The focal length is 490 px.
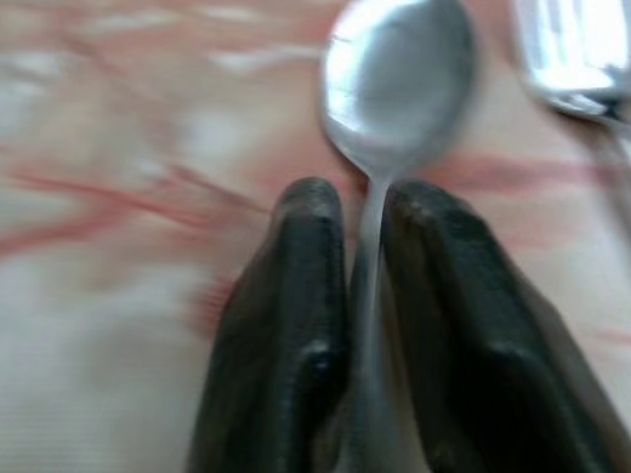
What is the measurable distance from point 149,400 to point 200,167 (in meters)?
0.060

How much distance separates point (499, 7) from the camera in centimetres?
13.8

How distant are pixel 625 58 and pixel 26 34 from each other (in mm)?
191

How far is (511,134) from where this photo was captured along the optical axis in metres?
0.121

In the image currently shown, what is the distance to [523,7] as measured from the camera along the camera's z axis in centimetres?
13.8

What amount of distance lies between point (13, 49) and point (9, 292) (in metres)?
0.104

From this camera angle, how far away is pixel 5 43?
16.5 centimetres

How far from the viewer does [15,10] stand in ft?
0.584

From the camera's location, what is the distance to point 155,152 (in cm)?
12.9

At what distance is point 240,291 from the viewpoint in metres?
0.093

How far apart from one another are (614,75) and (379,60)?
5.9cm

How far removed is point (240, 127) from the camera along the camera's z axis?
0.130m

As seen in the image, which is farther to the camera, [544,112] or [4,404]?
[544,112]

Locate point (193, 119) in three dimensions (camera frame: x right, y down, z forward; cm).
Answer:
(-3.4, -3.3, 13.4)

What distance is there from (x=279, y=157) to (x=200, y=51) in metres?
0.056

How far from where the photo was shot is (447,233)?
3.38 inches

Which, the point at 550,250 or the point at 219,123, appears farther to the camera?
the point at 219,123

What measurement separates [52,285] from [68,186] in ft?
0.099

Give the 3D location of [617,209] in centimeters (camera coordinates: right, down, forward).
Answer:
(6.5, -0.6, 10.8)

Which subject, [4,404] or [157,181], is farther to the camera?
[157,181]

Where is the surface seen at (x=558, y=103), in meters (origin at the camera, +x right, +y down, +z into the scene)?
(0.060, -0.033, 0.123)
